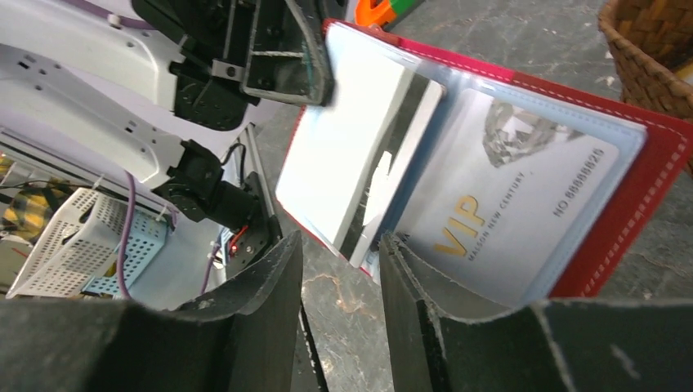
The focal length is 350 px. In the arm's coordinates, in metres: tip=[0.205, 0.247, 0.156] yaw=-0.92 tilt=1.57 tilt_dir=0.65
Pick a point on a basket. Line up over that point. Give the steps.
Basket: pixel (646, 26)
Spot straight below the gripper: (354, 245)
Offset right in the picture ≈ 0.154 m
Offset up in the picture ≈ 0.126 m
Picture right, in the arm's axes = (cos(yaw), sin(yaw)) = (cos(-0.92), sin(-0.92)) = (0.606, -0.796)
Picture up, in the arm's axes = (-sin(yaw), cos(yaw)) = (0.796, 0.606)
Move = offset right × picture right + offset up × picture up = 0.154 × (0.606, -0.796) + 0.126 × (0.796, 0.606) = (0.194, -0.046) m
New position = tip + move = (0.205, 0.247) + (0.194, -0.046) = (0.399, 0.201) m
Length of the move = √(0.194² + (-0.046)²) = 0.199 m
Lined up to begin with (within 0.02 m)? 0.199 ≥ 0.02, so no
